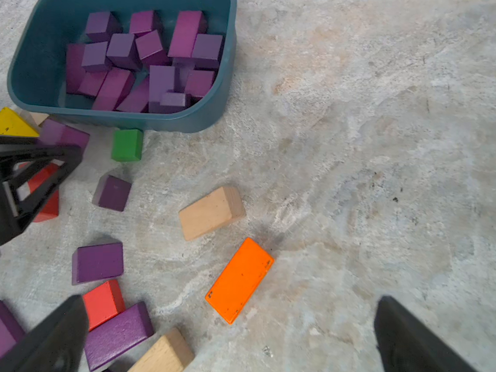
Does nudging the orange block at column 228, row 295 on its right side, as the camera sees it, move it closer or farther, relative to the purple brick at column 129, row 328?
closer
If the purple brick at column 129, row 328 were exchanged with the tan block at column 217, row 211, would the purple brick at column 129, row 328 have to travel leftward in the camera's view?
no
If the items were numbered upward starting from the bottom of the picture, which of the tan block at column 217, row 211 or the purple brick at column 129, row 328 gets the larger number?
the tan block
